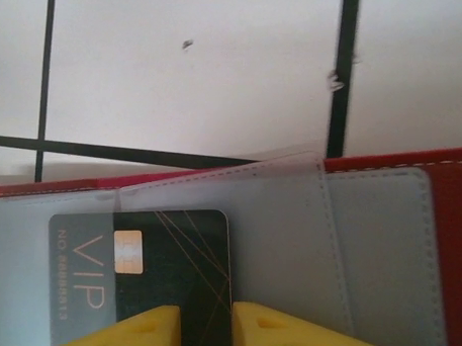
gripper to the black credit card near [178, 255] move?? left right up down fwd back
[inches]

0.3 in left, 0.5 in up and 0.4 in forward to reach the black credit card near [178, 255].

